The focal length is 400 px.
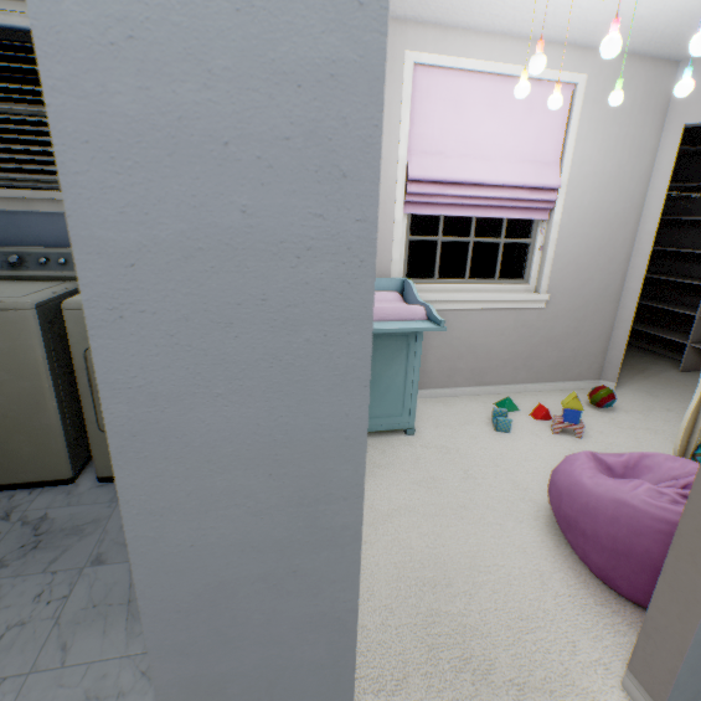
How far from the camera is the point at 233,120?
460 millimetres

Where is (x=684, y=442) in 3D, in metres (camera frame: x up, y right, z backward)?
(-0.47, 1.71, -2.00)

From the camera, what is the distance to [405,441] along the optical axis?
102 inches

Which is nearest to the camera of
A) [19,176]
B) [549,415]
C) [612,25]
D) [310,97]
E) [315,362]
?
[310,97]

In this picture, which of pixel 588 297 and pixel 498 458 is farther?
pixel 588 297

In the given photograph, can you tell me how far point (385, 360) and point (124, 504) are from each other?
77.3 inches

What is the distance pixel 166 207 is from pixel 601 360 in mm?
3864

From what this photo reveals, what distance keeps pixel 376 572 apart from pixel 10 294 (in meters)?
2.08

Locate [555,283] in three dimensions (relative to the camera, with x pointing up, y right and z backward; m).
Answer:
(0.53, 1.63, -3.14)

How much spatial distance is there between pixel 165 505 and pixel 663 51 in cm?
384

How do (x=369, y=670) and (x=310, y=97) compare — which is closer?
(x=310, y=97)

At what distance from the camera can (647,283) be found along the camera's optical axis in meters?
4.75

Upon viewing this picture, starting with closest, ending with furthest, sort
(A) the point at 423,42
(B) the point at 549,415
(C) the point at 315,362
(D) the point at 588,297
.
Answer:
(C) the point at 315,362 → (A) the point at 423,42 → (B) the point at 549,415 → (D) the point at 588,297

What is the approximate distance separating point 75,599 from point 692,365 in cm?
527

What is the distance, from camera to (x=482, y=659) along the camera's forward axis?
1.30 metres

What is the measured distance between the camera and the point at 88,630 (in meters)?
1.36

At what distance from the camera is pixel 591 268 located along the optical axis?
10.4ft

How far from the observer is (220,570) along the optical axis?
0.65 metres

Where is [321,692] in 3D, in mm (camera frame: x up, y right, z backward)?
(-690, -57, -795)

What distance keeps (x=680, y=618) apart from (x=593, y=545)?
49 centimetres

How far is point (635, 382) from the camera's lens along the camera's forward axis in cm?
371

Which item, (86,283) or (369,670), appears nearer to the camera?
(86,283)

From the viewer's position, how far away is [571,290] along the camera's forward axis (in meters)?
3.19
